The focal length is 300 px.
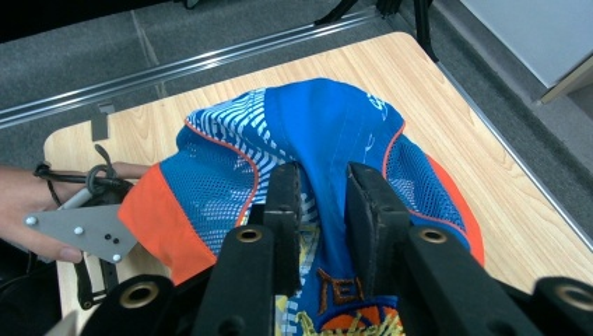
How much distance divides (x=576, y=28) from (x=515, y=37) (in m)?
0.213

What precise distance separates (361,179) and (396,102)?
1.370ft

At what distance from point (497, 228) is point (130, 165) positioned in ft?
1.461

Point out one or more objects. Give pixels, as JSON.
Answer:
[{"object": "blue cap", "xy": [322, 132]}]

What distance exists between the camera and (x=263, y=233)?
7.2 centimetres

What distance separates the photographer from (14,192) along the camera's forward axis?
0.882 ft

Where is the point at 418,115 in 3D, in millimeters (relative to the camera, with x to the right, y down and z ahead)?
(189, -82, 464)

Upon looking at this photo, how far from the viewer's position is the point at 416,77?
1.633 feet

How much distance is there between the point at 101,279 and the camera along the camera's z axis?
330 millimetres

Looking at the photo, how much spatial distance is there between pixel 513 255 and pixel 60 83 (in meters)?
1.564

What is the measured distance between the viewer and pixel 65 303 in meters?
0.326

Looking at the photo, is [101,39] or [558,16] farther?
[101,39]

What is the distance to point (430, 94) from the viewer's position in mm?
483

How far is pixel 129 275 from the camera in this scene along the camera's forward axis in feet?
1.105

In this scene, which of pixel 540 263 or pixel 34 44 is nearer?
pixel 540 263

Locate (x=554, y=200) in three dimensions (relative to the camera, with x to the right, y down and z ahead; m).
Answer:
(0.931, 0.115, 1.081)

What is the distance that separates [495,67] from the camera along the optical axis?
4.403 ft

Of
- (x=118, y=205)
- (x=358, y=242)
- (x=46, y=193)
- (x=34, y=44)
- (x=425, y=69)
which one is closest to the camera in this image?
(x=358, y=242)
